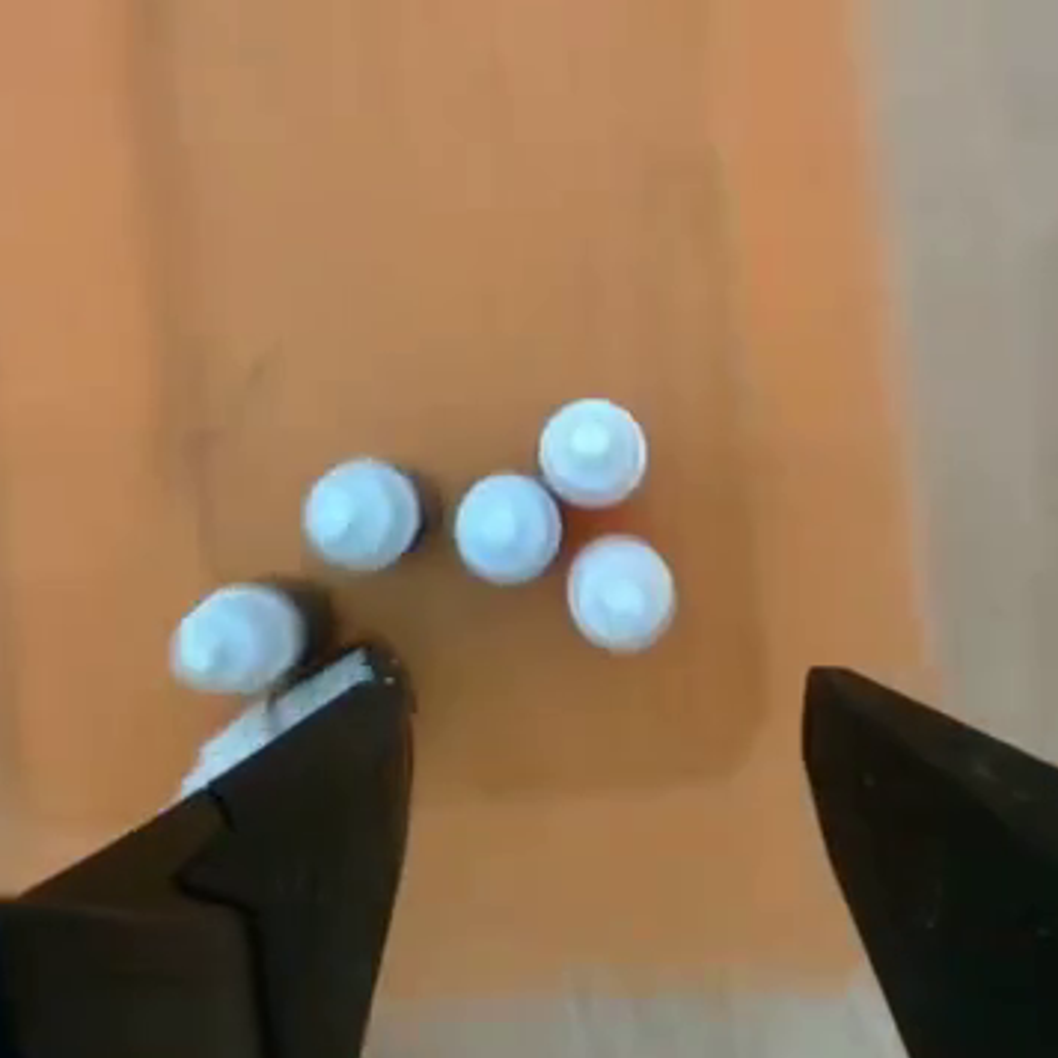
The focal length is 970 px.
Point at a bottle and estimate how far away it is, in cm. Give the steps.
Location: (589, 435)
Edges: (539, 453), (646, 453)
Apparent size = 646 − 539 = 107 px
Real size ≈ 1.9 cm
Depth = focal length × real size ÷ apparent size = 970 × 1.9 ÷ 107 = 17.2 cm
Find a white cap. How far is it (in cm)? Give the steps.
Location: (616, 578)
Edges: (621, 536), (621, 652)
Apparent size = 652 − 536 = 116 px
Real size ≈ 2.1 cm
Depth = focal length × real size ÷ apparent size = 970 × 2.1 ÷ 116 = 17.6 cm
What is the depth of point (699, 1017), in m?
0.187
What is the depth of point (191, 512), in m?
0.196
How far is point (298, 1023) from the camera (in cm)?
6.7
